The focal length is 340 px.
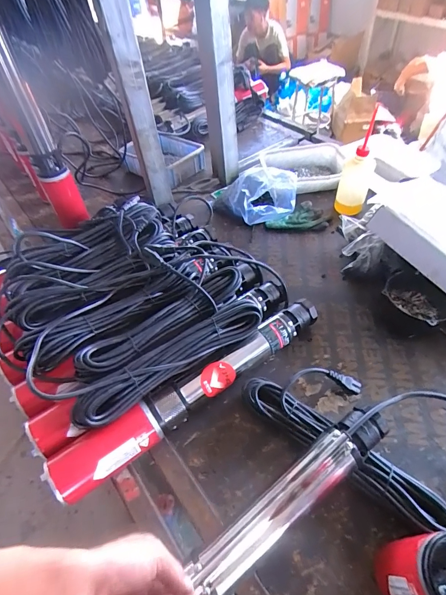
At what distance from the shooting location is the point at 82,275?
0.684 m

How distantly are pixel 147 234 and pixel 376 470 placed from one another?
0.624 m

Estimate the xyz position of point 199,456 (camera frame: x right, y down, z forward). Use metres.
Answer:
(-0.039, 0.263, 0.556)

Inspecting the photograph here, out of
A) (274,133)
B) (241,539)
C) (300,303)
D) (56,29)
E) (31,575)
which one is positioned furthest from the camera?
(274,133)

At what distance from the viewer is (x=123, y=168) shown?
1.177 metres

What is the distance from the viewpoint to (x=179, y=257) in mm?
704

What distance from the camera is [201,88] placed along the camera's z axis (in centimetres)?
143.2

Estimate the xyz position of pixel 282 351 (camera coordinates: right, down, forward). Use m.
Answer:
(0.120, 0.108, 0.675)

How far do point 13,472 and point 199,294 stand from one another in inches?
51.60

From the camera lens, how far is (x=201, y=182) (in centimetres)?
110.8

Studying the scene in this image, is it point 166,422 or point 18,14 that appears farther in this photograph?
point 18,14

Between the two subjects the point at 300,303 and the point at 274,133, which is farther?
the point at 274,133

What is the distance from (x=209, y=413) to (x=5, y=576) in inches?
14.19

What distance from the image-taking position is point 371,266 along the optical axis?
2.512 feet

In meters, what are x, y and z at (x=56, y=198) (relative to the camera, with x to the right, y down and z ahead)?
(-0.475, -0.281, 0.958)

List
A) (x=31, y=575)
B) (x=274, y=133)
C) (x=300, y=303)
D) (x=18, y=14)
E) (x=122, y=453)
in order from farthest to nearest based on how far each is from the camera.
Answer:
(x=274, y=133)
(x=18, y=14)
(x=300, y=303)
(x=122, y=453)
(x=31, y=575)

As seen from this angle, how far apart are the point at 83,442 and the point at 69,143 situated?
124.5cm

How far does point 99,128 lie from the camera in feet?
4.439

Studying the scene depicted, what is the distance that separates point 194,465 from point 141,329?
0.245m

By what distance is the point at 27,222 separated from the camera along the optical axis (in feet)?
3.409

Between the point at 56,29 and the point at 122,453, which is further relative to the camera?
the point at 56,29

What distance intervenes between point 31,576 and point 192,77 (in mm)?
1687

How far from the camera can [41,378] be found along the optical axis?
574 millimetres
